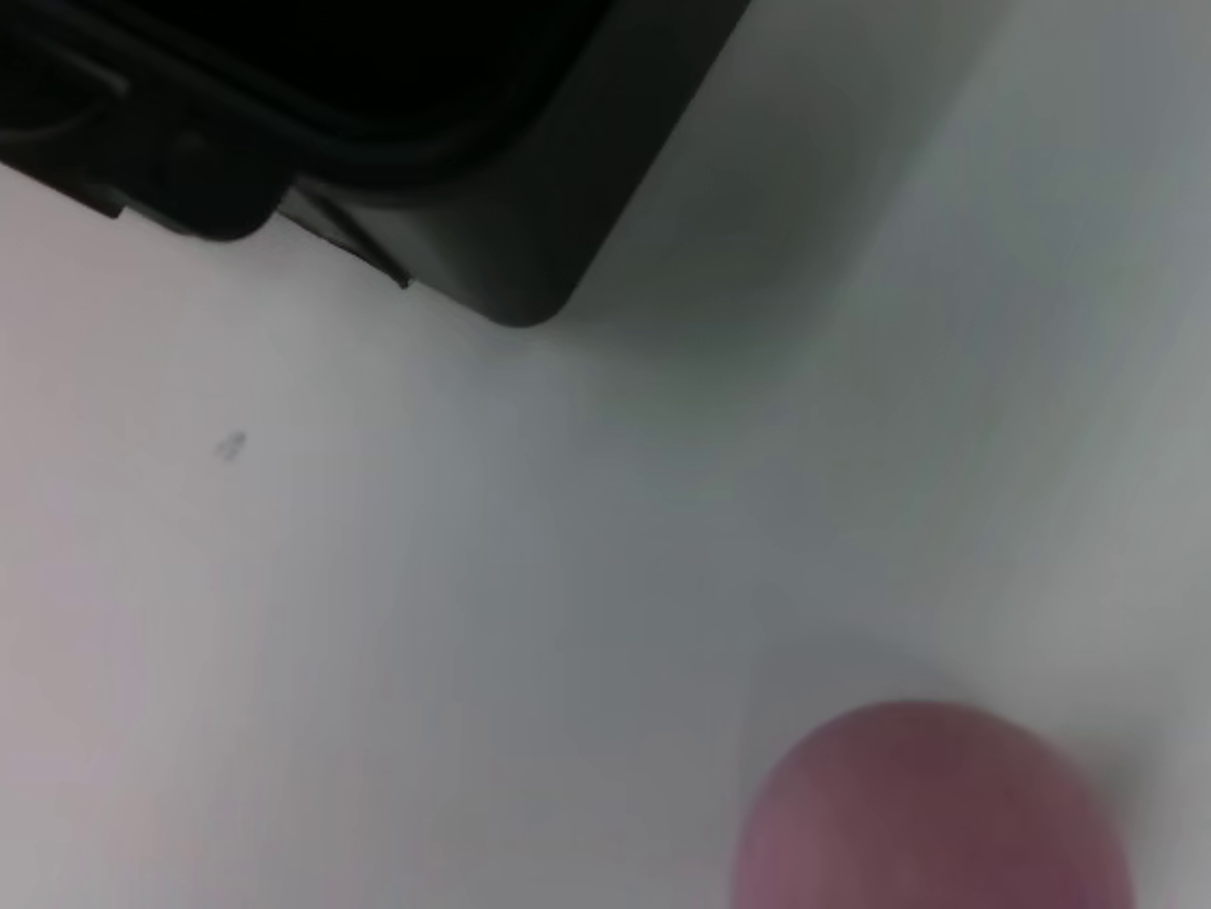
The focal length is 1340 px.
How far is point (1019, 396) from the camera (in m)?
0.222
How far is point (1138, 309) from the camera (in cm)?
22.3
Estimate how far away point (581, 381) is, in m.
0.224
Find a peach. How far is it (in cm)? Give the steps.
Pixel: (929, 823)
Edge pixels: (752, 805), (1106, 805)
Apparent size = 1106 − 752 = 354 px
Actual size ≈ 5.6 cm
Depth = focal length × actual size ÷ apparent size = 1340 × 5.6 ÷ 354 = 21.2 cm
